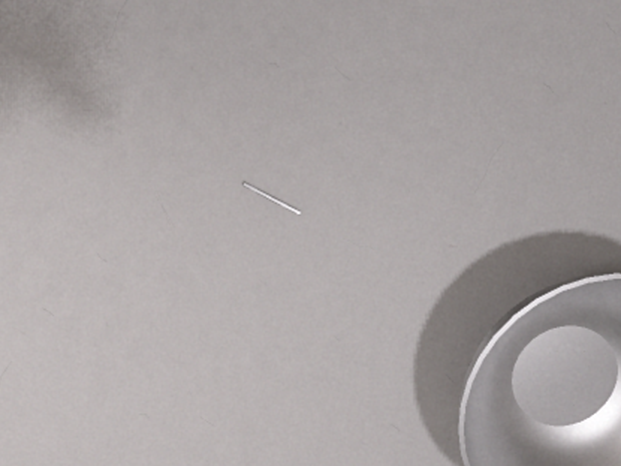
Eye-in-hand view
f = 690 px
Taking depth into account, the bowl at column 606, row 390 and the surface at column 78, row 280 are 35.5 cm apart.
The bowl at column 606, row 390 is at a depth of 47.6 cm.
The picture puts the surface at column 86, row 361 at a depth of 44.5 cm.
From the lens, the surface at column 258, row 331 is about 45.0 cm away.
